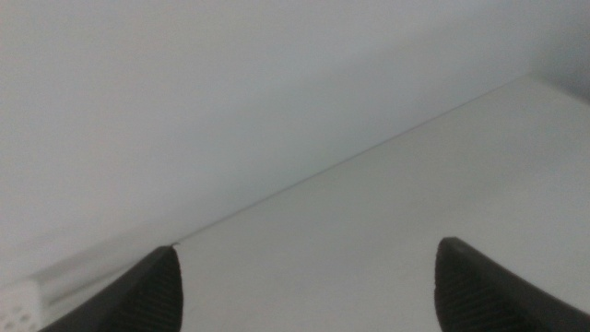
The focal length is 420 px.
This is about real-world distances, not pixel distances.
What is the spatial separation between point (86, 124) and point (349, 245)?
353 millimetres

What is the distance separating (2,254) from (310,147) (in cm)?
42.1

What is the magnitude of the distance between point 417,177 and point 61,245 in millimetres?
497

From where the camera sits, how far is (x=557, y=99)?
70.6 cm

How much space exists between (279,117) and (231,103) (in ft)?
0.261

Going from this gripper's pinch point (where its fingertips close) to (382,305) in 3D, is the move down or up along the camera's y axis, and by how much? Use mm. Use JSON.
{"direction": "down", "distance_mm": 134}

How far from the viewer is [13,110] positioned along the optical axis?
40.7 centimetres

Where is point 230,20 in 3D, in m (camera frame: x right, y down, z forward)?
(-0.072, -0.160, 0.463)

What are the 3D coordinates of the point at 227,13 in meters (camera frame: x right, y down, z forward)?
(-0.074, -0.166, 0.456)

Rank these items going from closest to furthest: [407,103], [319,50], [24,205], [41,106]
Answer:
[41,106], [24,205], [319,50], [407,103]

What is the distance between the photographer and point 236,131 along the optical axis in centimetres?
55.9

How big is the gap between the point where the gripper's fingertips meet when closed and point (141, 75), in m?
0.393

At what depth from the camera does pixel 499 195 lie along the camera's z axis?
58.2 cm

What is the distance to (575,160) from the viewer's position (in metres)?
0.600

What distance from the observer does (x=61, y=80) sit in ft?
1.354

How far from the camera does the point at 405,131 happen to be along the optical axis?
0.720 metres

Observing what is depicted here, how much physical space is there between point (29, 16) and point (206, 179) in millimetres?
281

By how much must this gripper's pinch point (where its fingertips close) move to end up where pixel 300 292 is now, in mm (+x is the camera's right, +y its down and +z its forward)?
(2, 127, 401)

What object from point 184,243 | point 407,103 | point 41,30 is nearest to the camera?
point 41,30

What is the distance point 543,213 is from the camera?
21.60 inches

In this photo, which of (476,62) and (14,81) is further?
(476,62)

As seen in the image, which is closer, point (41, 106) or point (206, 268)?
point (41, 106)

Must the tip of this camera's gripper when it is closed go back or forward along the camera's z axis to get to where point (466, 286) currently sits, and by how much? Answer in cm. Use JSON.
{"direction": "back", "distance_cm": 2.0}

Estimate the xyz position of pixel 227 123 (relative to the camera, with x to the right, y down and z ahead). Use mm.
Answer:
(-89, -55, 544)

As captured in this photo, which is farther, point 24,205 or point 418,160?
point 418,160

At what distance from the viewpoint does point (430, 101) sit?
71.6cm

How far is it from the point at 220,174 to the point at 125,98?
174 mm
